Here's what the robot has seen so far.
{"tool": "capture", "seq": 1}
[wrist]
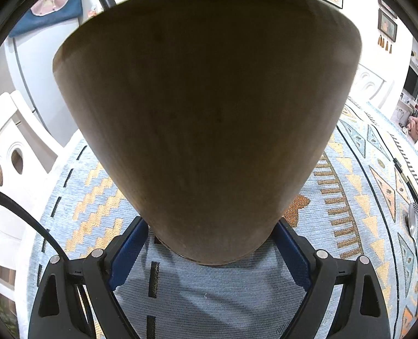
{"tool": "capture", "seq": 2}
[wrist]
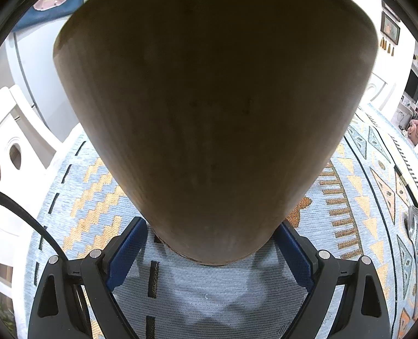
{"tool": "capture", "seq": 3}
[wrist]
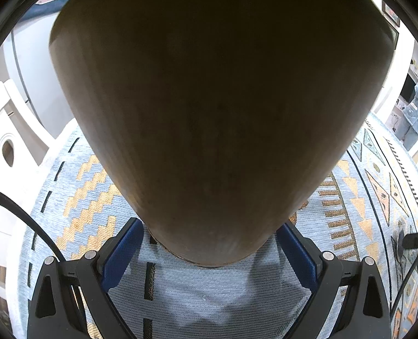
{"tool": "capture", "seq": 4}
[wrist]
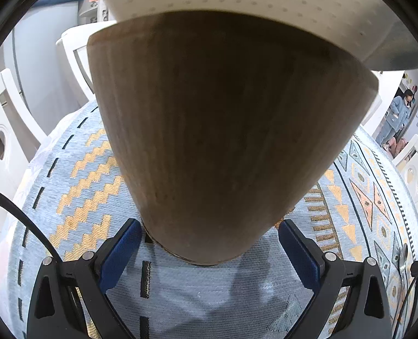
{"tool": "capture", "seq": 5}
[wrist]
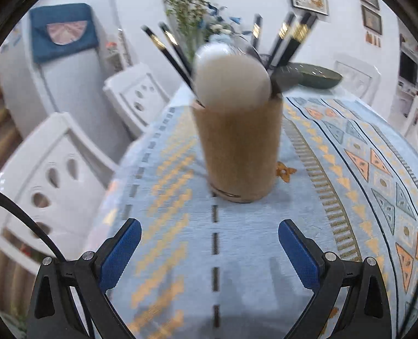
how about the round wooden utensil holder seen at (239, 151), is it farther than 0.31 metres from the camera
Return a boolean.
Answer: False
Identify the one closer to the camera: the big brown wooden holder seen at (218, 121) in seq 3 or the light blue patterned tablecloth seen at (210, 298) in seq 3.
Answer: The big brown wooden holder.
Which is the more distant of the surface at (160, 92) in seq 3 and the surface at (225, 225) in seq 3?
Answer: The surface at (225, 225) in seq 3.
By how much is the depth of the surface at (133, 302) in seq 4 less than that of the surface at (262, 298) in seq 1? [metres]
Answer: 0.026 metres.
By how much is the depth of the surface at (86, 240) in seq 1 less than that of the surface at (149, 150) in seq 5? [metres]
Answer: 0.197 metres.
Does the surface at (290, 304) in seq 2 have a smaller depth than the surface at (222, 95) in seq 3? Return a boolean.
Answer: False
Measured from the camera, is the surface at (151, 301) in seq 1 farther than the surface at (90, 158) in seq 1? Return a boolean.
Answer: False
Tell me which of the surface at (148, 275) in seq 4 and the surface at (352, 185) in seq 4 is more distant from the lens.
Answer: The surface at (352, 185) in seq 4.
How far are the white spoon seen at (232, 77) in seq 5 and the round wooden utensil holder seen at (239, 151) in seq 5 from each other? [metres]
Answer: About 0.066 metres.
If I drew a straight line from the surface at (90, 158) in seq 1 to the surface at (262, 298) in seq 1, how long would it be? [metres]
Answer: About 0.240 metres.
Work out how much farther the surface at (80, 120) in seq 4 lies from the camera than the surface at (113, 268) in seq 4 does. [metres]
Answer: About 0.096 metres.
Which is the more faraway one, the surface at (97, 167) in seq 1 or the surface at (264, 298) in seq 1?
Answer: The surface at (97, 167) in seq 1.
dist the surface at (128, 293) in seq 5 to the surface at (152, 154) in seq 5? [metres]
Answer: About 0.235 metres.
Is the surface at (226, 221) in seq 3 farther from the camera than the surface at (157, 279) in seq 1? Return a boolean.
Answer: False
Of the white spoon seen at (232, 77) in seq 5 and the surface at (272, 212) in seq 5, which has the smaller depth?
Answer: The white spoon seen at (232, 77) in seq 5.
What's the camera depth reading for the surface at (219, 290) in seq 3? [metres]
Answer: About 0.087 metres.
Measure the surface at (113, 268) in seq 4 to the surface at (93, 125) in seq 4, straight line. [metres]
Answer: About 0.157 metres.
